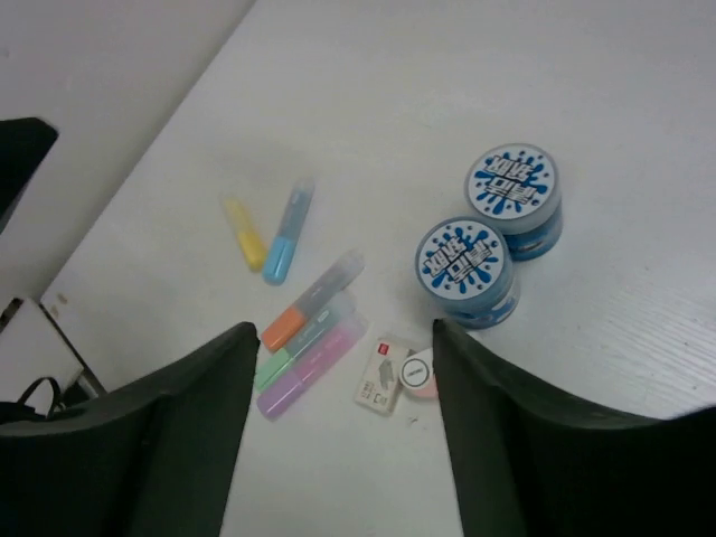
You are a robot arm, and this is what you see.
Operator: Q: distance between the white eraser @ (380,375) and the surface at (659,178)? Answer in a sentence. If it isn't there, say "none".
Robot: Going straight from the white eraser @ (380,375) to the surface at (659,178) covers 26 centimeters.
Operator: Pick the nearer of the surface at (661,162) and the surface at (217,147). Answer in a sentence.
Robot: Of the surface at (661,162) and the surface at (217,147), the one in front from the camera's view is the surface at (661,162).
Operator: Which of the surface at (46,323) and the surface at (304,505) is at the front, depth-wise? Answer in a sentence.
Robot: Of the surface at (46,323) and the surface at (304,505), the shallower in depth is the surface at (304,505).
